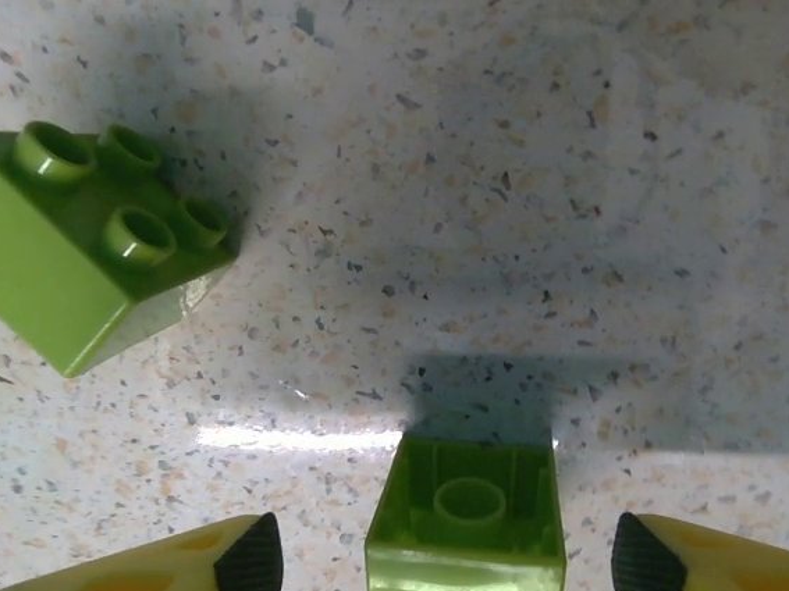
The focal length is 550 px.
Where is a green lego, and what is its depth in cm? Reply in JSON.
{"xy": [466, 556], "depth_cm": 8.5}
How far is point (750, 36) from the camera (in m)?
0.082
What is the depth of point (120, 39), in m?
0.094
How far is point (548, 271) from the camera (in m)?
0.098
